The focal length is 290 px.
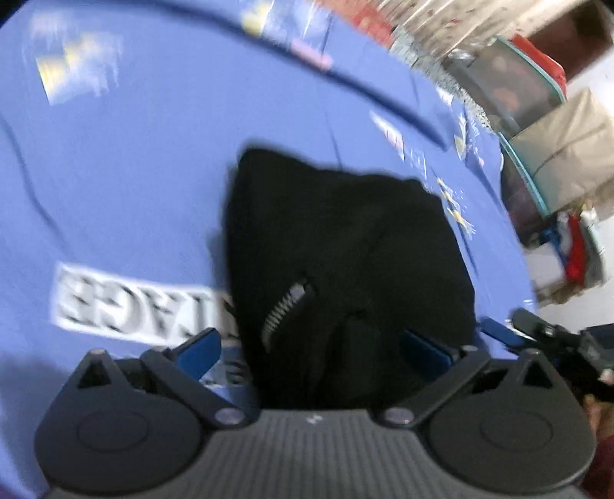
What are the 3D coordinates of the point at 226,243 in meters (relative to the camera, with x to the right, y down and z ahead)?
(-0.058, -0.013, 0.183)

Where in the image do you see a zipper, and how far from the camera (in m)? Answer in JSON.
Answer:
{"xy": [286, 311], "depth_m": 0.145}

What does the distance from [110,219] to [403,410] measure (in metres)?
0.17

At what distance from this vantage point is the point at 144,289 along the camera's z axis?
138mm

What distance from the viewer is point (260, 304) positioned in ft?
0.49

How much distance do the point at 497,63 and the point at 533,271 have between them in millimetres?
943

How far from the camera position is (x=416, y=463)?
0.143 ft

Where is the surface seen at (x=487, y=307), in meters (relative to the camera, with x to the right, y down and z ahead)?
(0.253, 0.064, 0.361)

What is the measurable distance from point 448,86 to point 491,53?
2.187 feet

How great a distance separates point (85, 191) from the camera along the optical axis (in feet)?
0.43

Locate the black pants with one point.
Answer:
(345, 250)

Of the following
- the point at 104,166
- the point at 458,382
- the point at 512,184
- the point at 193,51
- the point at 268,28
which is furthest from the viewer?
the point at 512,184

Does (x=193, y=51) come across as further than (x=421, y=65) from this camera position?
No

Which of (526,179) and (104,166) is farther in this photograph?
(526,179)

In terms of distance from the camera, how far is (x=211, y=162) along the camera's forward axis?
205mm

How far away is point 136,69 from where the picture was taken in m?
0.19

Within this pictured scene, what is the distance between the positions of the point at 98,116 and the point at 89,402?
208 mm

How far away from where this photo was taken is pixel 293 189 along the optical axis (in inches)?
7.90

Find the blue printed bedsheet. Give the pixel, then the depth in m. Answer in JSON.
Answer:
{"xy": [134, 173], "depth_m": 0.158}

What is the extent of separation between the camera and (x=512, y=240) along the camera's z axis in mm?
647
